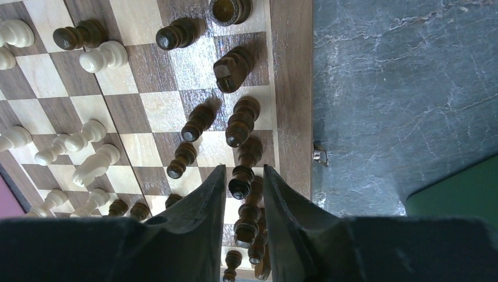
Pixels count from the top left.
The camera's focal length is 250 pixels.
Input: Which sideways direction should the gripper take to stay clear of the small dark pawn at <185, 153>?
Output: right
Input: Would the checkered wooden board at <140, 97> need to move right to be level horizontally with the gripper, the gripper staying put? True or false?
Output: True.
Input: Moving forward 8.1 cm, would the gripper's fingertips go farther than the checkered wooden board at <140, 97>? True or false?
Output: True.
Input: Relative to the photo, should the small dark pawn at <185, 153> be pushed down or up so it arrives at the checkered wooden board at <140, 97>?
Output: up
